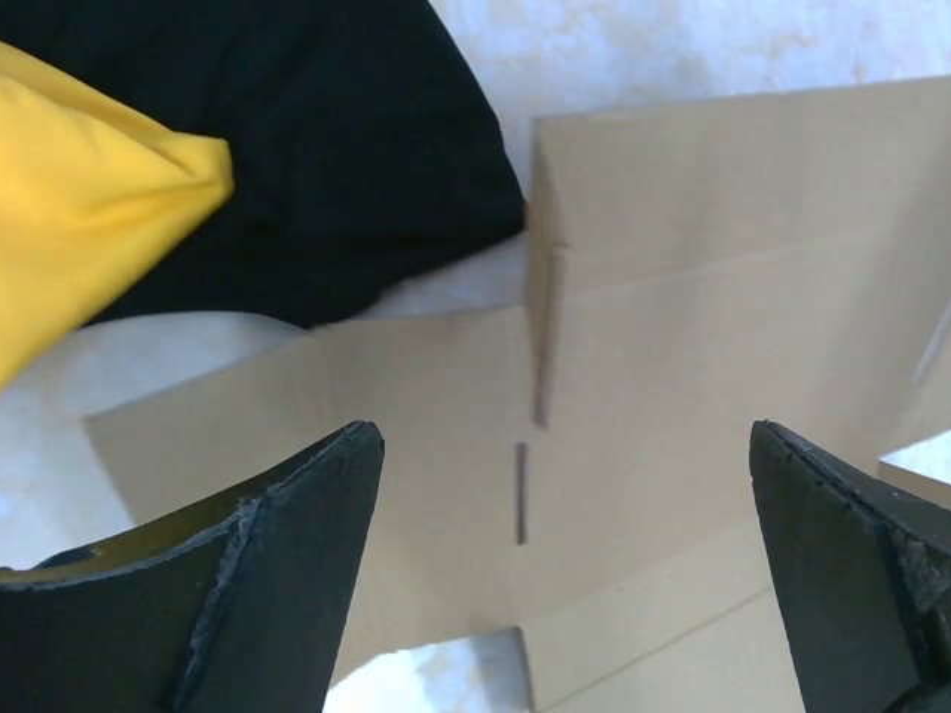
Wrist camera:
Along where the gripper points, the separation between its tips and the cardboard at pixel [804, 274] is 112 millimeters.
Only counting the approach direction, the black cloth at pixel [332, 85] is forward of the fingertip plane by 189 millimeters.
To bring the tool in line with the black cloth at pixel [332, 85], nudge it left.
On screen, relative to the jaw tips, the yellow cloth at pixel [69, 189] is higher.
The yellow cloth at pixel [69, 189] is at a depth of 207 millimeters.
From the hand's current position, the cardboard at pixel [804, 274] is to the right.
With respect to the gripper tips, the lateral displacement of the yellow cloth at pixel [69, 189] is 162 millimeters left.
